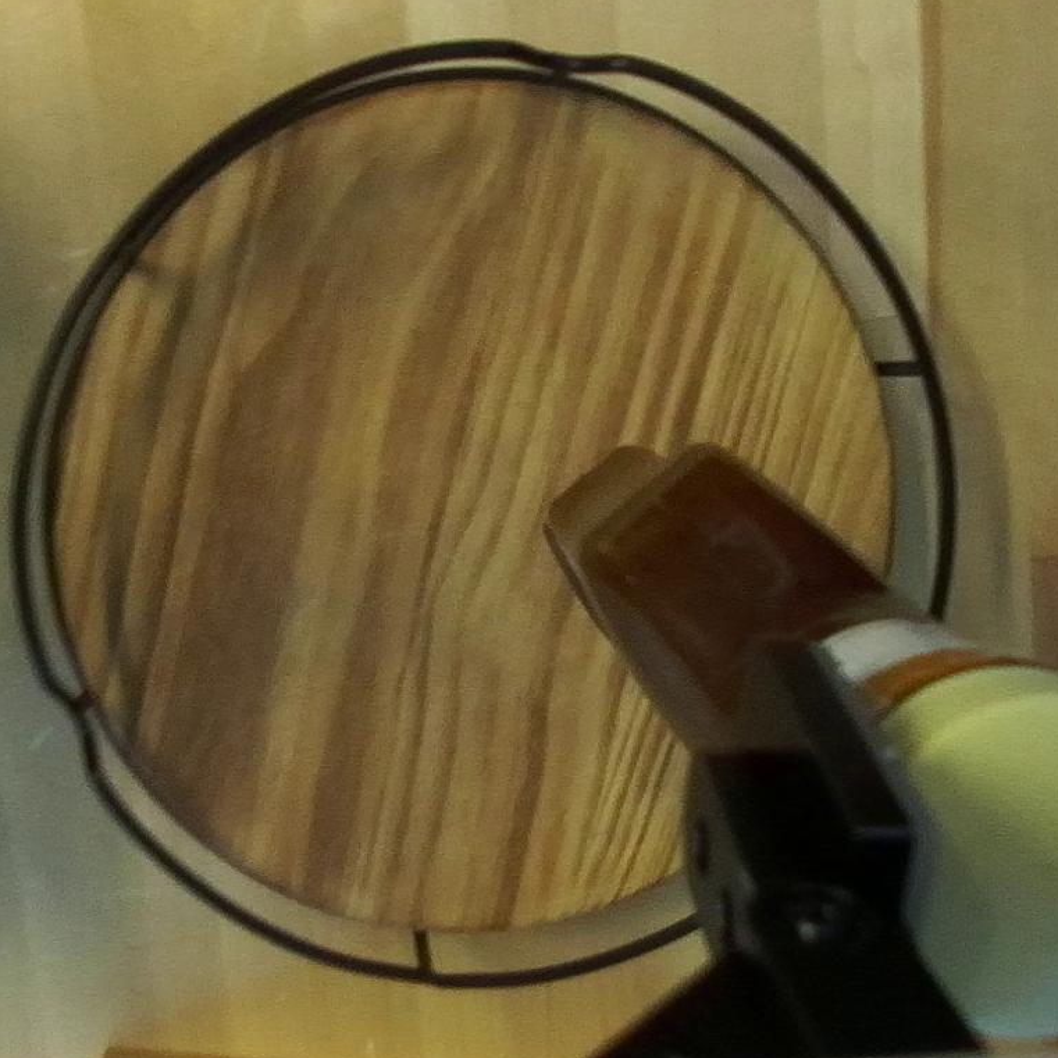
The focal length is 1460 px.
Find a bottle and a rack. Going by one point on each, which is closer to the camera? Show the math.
Bottle: pixel (722, 576), depth ≈ 21.8 cm
Rack: pixel (330, 545), depth ≈ 39.2 cm
Compare the depths: 21.8 < 39.2
Closer: bottle
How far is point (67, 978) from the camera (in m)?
0.436
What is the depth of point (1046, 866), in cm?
14.2
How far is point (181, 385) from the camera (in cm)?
38.0
